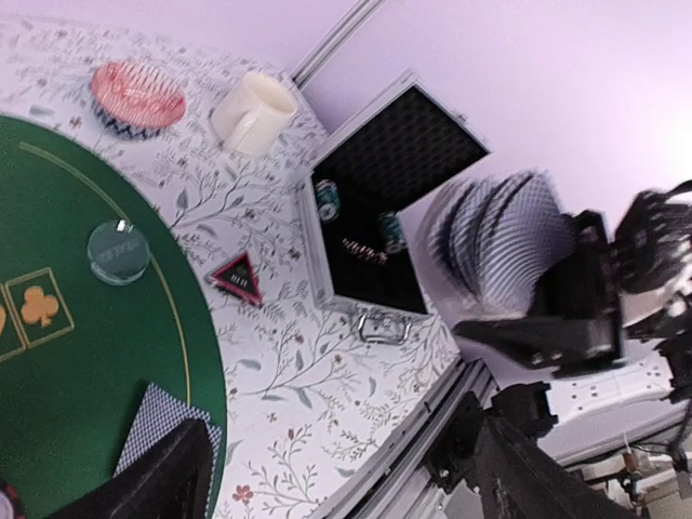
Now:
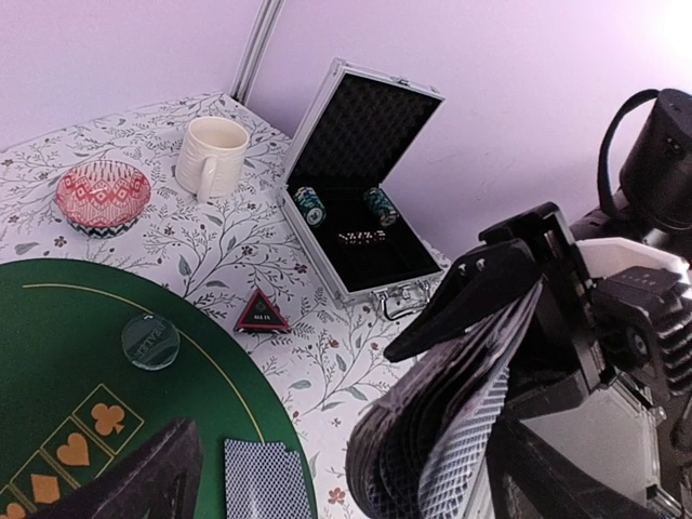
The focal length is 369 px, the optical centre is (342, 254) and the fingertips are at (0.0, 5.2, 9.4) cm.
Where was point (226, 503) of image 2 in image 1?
[122, 450]
